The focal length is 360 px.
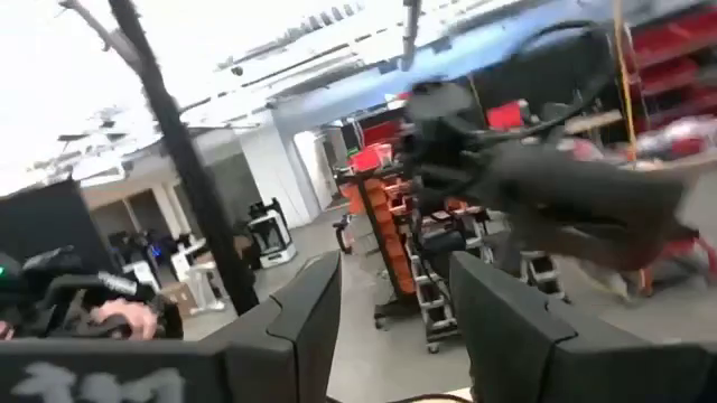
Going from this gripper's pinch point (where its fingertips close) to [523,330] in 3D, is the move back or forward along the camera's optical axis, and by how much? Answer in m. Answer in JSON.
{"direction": "back", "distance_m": 0.043}

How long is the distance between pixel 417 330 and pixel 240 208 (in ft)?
11.92

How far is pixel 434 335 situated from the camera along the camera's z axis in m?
2.28

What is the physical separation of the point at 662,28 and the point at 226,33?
4509 mm

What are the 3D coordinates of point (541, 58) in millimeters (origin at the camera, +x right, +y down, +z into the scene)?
(2190, -1747, 4357)

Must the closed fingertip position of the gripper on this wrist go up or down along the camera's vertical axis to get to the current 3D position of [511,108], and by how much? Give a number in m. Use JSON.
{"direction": "up", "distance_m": 0.558}

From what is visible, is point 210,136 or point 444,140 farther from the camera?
point 210,136

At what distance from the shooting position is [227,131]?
209.06 inches

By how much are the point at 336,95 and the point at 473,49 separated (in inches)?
74.65

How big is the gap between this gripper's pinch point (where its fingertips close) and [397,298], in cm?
275.4

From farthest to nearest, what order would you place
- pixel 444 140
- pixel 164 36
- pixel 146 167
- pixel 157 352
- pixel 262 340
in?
pixel 146 167
pixel 164 36
pixel 444 140
pixel 262 340
pixel 157 352

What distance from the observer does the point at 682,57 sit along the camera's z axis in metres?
3.77

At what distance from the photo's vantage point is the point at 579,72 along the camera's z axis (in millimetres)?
4297

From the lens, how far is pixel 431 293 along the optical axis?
2.30m

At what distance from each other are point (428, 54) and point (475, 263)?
5178 millimetres

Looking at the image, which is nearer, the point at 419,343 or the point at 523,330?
the point at 523,330

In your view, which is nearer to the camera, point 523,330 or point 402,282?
point 523,330

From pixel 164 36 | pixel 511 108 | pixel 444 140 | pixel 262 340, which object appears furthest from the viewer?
pixel 164 36

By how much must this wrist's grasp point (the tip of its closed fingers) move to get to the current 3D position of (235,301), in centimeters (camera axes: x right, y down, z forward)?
(-21.8, 14.5, 49.8)

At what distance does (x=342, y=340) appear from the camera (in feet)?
9.02

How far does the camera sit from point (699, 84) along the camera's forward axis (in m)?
3.71

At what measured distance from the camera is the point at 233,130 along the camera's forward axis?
5.31 meters

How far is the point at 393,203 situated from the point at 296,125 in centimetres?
328.6

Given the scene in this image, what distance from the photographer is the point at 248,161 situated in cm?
532.9

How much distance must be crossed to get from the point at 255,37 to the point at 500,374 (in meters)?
4.10

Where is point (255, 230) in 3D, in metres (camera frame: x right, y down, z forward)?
(-1.422, 0.361, 4.986)

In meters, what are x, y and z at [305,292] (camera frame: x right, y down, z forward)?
(-0.012, 0.019, 0.077)
